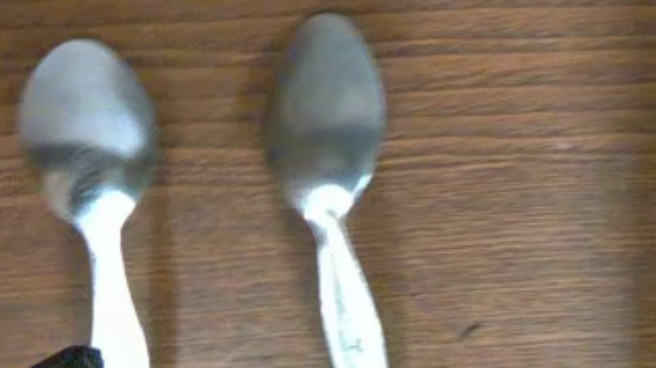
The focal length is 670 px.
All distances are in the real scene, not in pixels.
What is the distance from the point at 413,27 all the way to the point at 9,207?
0.11m

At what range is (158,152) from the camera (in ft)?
0.54

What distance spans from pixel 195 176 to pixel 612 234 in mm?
101

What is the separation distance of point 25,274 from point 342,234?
0.262 ft

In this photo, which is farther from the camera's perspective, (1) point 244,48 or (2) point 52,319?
(2) point 52,319

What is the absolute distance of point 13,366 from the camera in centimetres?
18.2

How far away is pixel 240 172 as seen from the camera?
6.38 inches

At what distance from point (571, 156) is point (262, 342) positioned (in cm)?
8.8

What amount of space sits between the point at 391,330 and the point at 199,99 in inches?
2.84

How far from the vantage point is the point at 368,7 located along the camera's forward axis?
0.490 feet

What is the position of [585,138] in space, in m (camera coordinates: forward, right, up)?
(0.149, 0.060, 0.011)

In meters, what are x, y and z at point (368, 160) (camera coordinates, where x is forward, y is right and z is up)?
(0.152, 0.010, 0.005)

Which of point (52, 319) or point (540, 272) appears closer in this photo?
point (540, 272)

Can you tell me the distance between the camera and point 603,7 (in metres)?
0.14

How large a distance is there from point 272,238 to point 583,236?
0.07 m

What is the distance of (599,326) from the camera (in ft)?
0.52

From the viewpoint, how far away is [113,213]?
153 millimetres

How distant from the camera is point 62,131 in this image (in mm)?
152

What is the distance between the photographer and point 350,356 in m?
0.16

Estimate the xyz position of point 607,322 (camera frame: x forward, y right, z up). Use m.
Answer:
(0.157, 0.069, -0.034)

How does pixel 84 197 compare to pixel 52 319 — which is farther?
pixel 52 319
